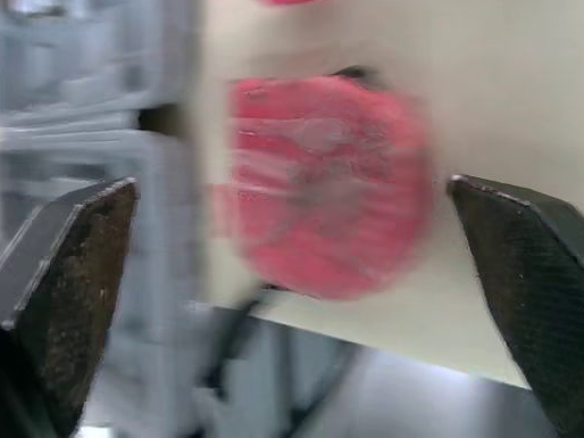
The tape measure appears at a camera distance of 10.3 cm.
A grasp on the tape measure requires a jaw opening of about 5.1 cm.
